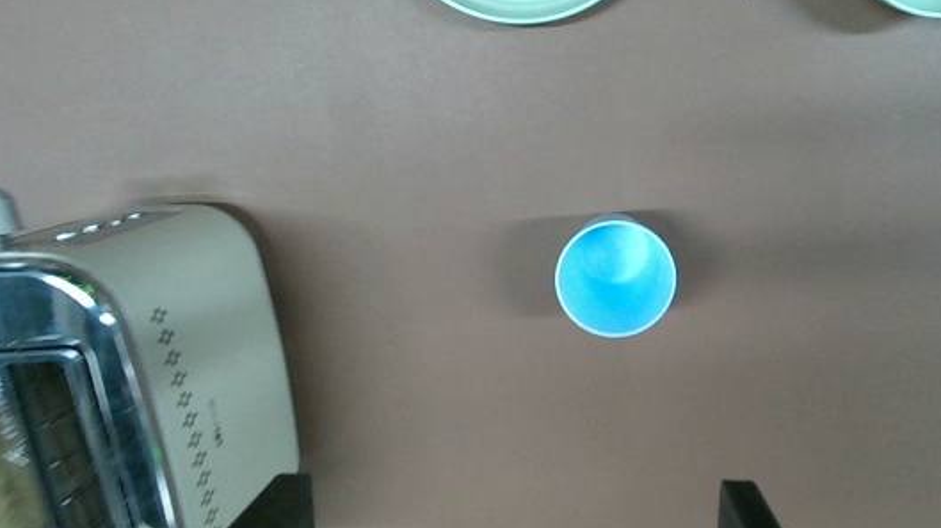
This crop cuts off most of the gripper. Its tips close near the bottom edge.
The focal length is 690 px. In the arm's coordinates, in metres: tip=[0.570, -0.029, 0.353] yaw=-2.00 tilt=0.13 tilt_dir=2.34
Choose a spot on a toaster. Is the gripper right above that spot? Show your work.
Toaster: at (137, 386)
Where the gripper would land: (569, 239)
Offset right in the picture ≈ -0.230 m
Offset up in the picture ≈ -0.046 m
Picture right, in the arm's axes = (cos(yaw), sin(yaw)) = (cos(-2.00), sin(-2.00)) = (-0.416, -0.909)
Picture up, in the arm's axes = (-sin(yaw), cos(yaw)) = (0.909, -0.416)
Move = offset right * picture right + offset up * picture up = -0.230 * (-0.416, -0.909) + (-0.046) * (0.909, -0.416) = (0.054, 0.228) m
Target = tip + move = (0.570, -0.029) + (0.054, 0.228) = (0.624, 0.199) m
Length of the move = sqrt(0.054^2 + 0.228^2) = 0.234 m
Lined up (within 0.02 m)? 0.234 >= 0.02, so no
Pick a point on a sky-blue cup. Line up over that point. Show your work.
Sky-blue cup: at (616, 271)
Where the gripper would land: (569, 239)
Offset right in the picture ≈ 0.034 m
Offset up in the picture ≈ -0.025 m
Picture right, in the arm's axes = (cos(yaw), sin(yaw)) = (cos(-2.00), sin(-2.00)) = (-0.416, -0.909)
Picture up, in the arm's axes = (-sin(yaw), cos(yaw)) = (0.909, -0.416)
Move = offset right * picture right + offset up * picture up = 0.034 * (-0.416, -0.909) + (-0.025) * (0.909, -0.416) = (-0.037, -0.021) m
Target = tip + move = (0.570, -0.029) + (-0.037, -0.021) = (0.533, -0.050) m
Length of the move = sqrt((-0.037)^2 + (-0.021)^2) = 0.043 m
Lined up to begin with (within 0.02 m)? 0.043 >= 0.02, so no
